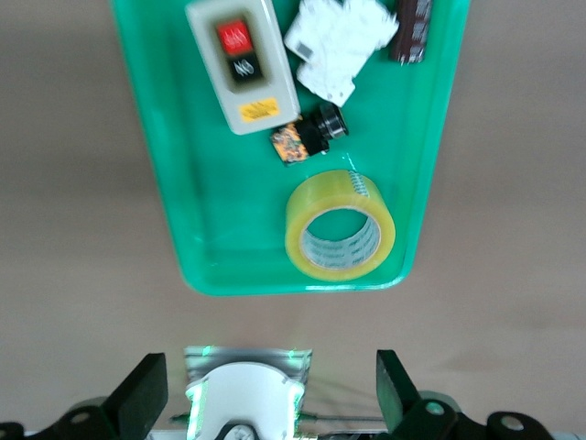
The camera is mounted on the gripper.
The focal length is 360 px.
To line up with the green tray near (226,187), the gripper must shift left.
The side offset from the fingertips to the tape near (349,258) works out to 6.9cm to the right.
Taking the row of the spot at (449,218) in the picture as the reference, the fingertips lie below it.
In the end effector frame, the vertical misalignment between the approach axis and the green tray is 8.2cm up.
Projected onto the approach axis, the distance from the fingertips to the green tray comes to 21.6cm.
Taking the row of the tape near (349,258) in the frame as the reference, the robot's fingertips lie below it.
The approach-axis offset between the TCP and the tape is 22.8cm.
